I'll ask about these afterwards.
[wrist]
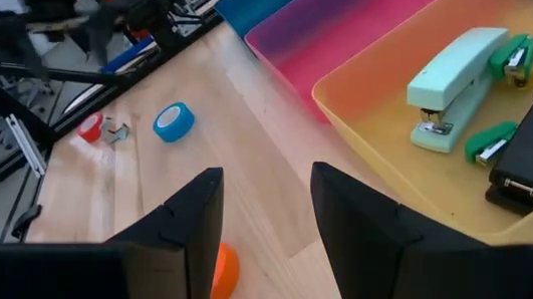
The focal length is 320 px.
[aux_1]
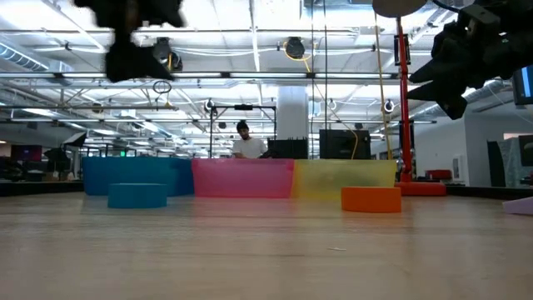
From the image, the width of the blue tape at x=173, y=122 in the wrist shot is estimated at 62 millimeters.
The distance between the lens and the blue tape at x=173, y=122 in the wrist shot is 483 millimeters.
